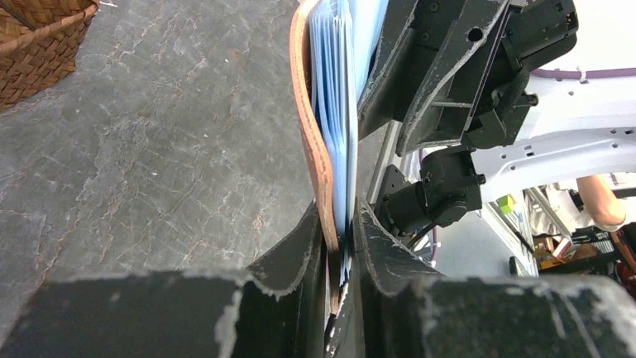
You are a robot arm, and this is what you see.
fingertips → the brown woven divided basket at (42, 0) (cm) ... 28.8
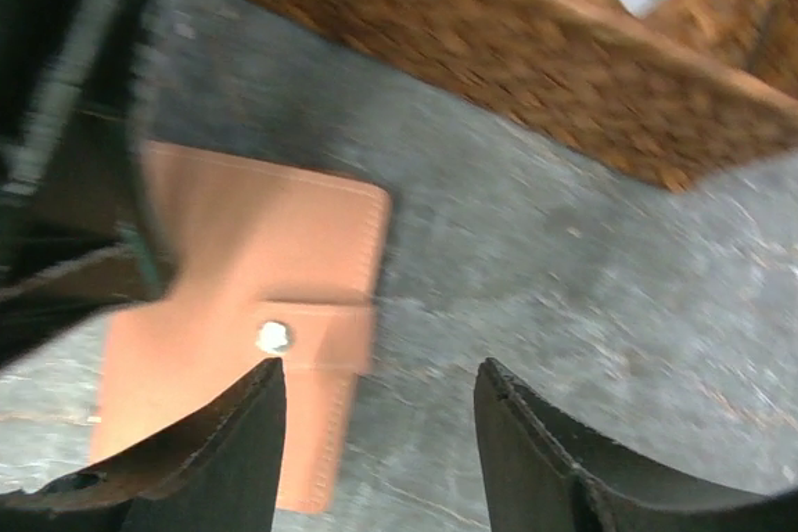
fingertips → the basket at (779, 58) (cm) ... 16.6
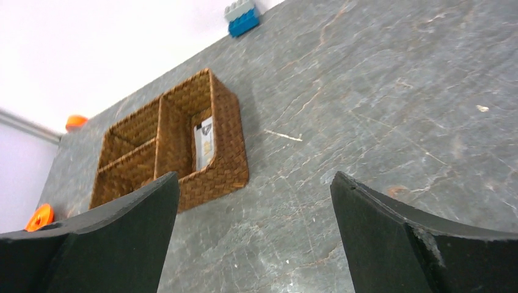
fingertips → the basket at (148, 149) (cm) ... 32.8
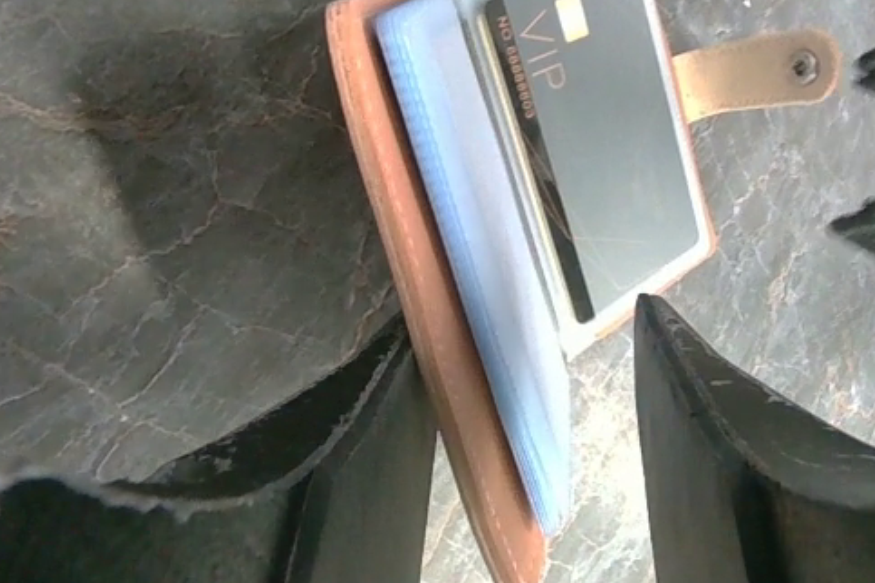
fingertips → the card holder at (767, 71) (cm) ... 11.7
